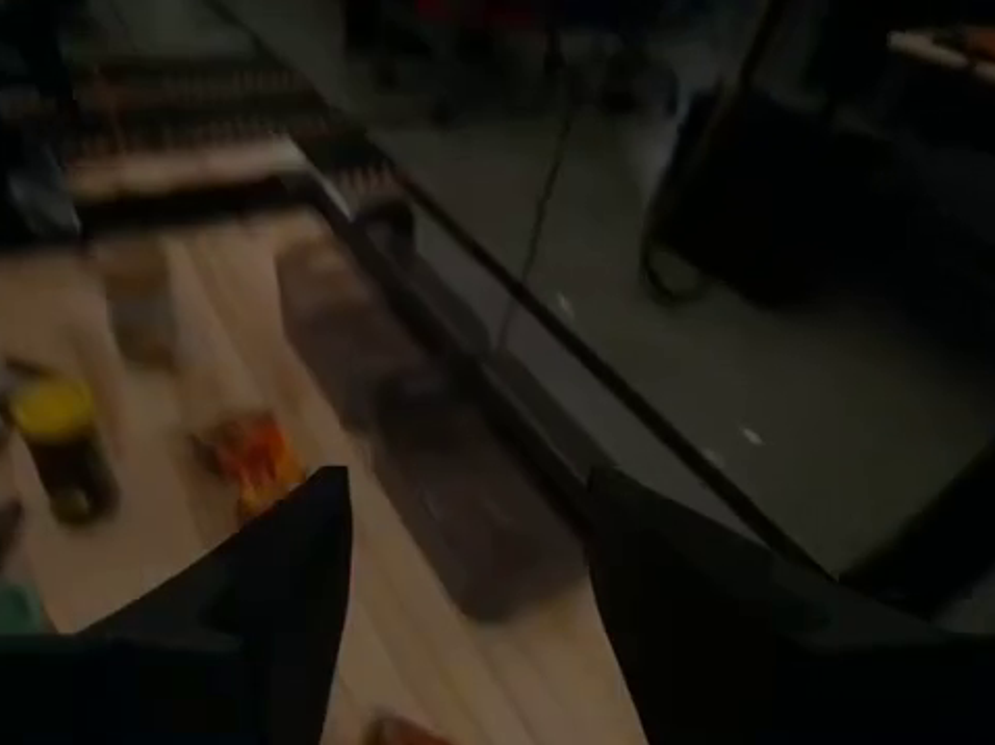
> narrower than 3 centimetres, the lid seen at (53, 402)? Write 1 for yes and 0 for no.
0
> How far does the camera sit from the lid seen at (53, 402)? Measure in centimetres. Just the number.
43.7
